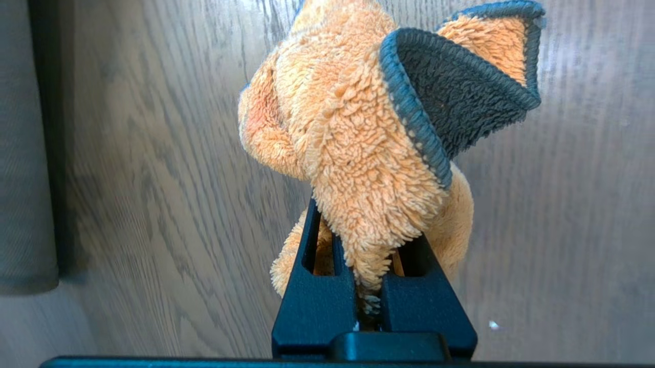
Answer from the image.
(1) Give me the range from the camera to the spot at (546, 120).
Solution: 26.8 centimetres
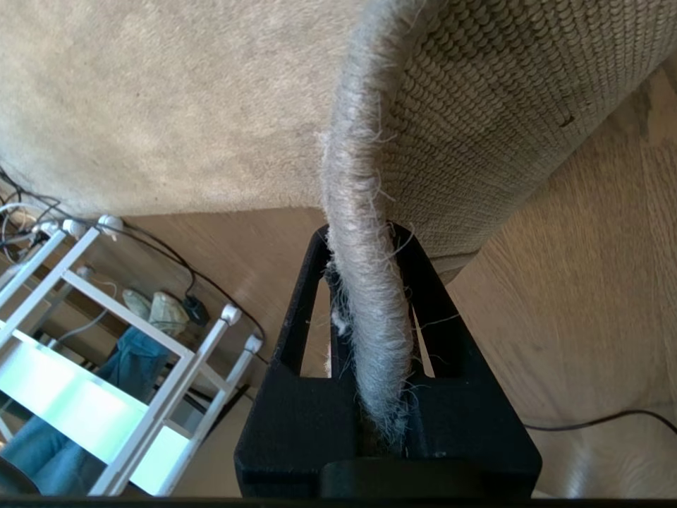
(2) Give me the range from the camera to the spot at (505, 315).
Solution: 59.3 centimetres
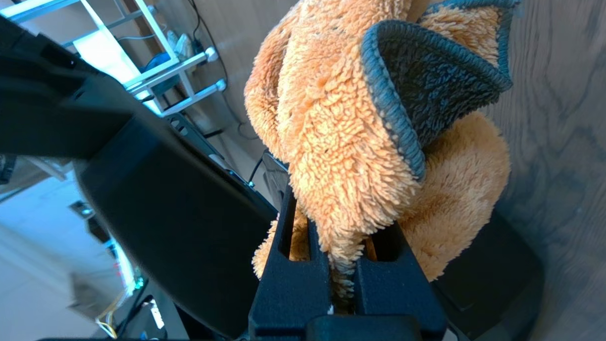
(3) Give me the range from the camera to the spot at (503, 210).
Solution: 49.7 centimetres
